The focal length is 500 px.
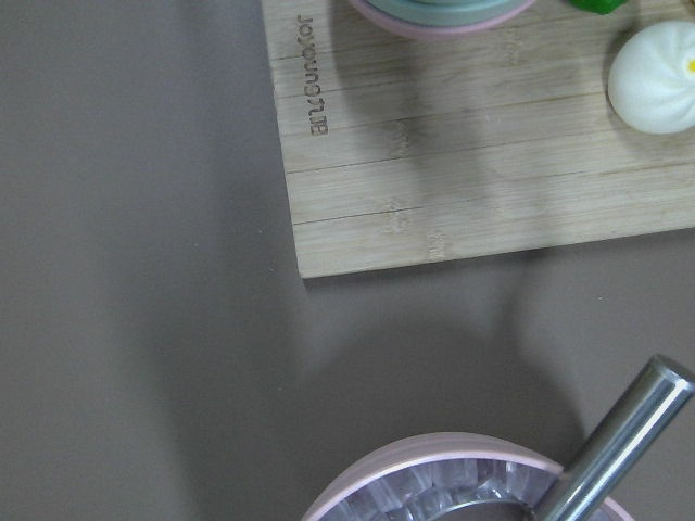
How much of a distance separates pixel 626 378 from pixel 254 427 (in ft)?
0.785

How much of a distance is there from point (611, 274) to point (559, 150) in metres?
0.086

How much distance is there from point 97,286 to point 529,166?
28.0 centimetres

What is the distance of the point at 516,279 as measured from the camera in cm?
31.6

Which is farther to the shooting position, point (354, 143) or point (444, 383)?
point (444, 383)

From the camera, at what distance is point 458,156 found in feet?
0.977

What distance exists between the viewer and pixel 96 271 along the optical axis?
32.4 centimetres

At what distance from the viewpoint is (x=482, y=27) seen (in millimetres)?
238

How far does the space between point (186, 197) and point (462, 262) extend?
7.08 inches

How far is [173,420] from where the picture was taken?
327 millimetres

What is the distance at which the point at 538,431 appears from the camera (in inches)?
12.63

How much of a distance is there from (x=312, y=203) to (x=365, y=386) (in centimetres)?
12.2

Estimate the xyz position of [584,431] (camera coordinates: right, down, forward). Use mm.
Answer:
(151, 110, 320)

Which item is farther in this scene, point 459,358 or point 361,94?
point 459,358

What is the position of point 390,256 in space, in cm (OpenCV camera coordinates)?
(2.5, -0.1, 30.2)

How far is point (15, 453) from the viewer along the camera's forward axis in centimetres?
33.1

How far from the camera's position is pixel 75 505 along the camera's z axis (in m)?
0.331

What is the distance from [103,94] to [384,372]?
0.252 m

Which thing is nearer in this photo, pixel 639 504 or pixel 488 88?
pixel 488 88

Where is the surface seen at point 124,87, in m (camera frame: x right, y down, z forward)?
(-0.142, -0.109, 0.317)

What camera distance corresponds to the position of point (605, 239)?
1.028 ft
